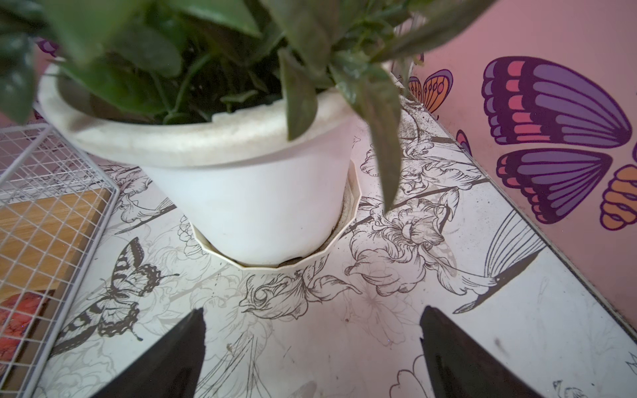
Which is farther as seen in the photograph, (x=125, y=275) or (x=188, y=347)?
(x=125, y=275)

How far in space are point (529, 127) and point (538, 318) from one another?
0.598 ft

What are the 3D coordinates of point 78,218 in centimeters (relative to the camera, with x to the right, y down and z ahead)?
(-22.2, 2.1, 21.2)

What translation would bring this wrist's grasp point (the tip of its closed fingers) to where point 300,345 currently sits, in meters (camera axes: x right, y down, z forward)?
(-0.009, 0.046, 0.059)

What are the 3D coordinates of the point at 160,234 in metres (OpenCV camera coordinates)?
(-0.143, 0.035, 0.211)

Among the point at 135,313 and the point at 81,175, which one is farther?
the point at 81,175

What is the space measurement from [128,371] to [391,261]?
171mm

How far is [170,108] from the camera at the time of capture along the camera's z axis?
73 millimetres

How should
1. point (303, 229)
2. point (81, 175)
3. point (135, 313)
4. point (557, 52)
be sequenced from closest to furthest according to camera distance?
point (303, 229)
point (135, 313)
point (557, 52)
point (81, 175)

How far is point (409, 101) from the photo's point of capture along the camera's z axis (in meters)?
0.33

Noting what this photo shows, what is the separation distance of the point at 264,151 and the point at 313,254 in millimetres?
115

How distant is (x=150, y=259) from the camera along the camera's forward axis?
0.644 ft

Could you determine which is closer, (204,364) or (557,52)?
(204,364)

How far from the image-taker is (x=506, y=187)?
274mm

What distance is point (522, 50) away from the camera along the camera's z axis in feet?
0.76

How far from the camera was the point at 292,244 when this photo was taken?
0.16 metres

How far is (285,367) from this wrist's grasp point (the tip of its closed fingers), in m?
0.08

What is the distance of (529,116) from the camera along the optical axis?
0.23 metres

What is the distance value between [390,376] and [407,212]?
0.12m

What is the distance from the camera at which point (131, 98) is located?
2.59 inches

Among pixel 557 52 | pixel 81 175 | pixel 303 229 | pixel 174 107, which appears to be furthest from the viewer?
pixel 81 175

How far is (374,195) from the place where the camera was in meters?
0.23

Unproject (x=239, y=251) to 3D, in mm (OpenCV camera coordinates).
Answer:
(-51, 37, 155)

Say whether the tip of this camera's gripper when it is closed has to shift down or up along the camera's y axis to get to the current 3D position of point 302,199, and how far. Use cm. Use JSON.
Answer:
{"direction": "up", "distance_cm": 4.9}

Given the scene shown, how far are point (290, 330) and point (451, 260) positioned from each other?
13.9cm

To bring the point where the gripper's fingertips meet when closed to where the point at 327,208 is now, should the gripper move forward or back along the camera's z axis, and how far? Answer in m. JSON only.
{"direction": "forward", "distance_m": 0.053}

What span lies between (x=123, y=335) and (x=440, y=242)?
0.26 metres
